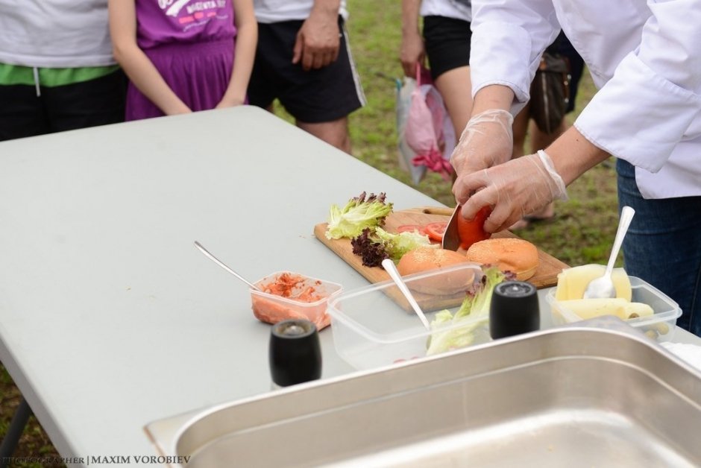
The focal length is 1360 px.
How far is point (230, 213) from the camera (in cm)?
219.4
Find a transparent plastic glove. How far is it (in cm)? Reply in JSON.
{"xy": [510, 189], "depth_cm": 196.0}
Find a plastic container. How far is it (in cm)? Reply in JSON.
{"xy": [394, 320], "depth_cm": 180.2}
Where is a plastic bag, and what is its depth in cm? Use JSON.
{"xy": [423, 129], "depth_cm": 342.6}
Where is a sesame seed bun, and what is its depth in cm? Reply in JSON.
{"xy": [435, 263], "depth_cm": 188.2}
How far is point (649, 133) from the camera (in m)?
1.93
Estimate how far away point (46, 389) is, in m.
1.67
